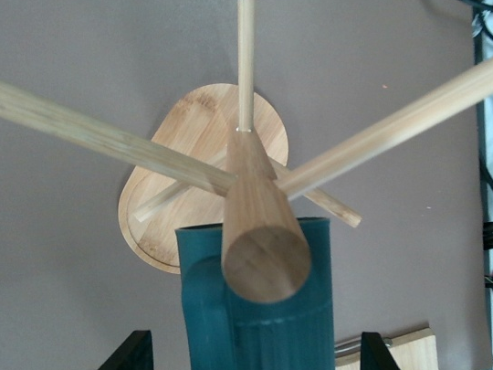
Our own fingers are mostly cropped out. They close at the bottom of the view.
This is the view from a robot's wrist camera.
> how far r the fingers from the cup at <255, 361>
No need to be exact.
1 inch.
